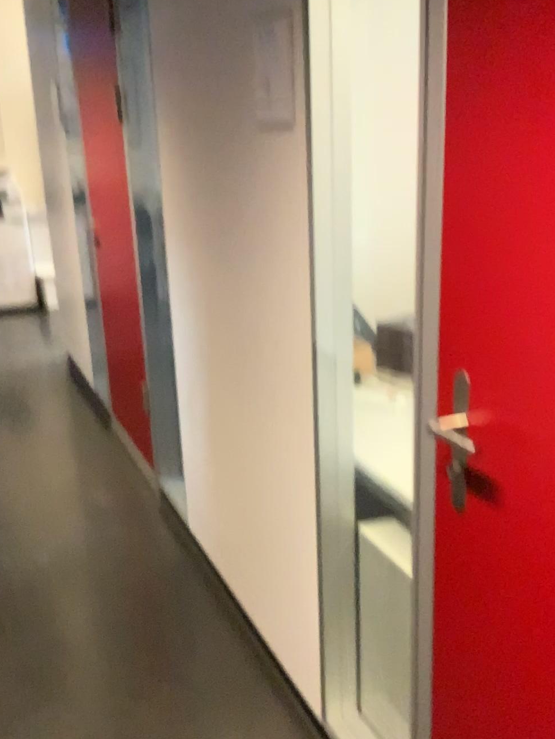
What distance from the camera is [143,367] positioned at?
4132 millimetres

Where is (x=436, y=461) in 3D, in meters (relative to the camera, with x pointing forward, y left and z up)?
(1.51, -0.26, -0.15)

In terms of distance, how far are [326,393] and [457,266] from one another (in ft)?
2.18

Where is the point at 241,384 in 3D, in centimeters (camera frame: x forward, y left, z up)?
(248, 10, -4)

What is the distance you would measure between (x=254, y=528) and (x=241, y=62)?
47.6 inches

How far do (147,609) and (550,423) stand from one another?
7.09 ft

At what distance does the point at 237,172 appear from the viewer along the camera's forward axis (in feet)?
7.59

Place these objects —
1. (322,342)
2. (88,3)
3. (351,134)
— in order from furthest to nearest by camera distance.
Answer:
(88,3)
(322,342)
(351,134)

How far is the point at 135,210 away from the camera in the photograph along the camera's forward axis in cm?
389

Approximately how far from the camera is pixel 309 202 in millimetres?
1877

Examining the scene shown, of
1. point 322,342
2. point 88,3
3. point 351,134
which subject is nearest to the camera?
point 351,134

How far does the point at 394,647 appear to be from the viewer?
6.49ft

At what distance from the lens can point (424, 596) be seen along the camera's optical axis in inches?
62.6

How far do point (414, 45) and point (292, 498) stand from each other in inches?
41.9

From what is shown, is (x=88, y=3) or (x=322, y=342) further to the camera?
(x=88, y=3)

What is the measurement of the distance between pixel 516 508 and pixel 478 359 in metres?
0.23

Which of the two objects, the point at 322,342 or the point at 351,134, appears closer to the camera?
the point at 351,134

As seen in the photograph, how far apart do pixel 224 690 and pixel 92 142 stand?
93.6 inches

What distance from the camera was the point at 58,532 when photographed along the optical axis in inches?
146

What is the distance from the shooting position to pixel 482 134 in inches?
50.3

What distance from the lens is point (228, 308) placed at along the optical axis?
2527mm

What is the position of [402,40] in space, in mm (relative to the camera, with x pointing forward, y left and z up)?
(1790, -240, 629)
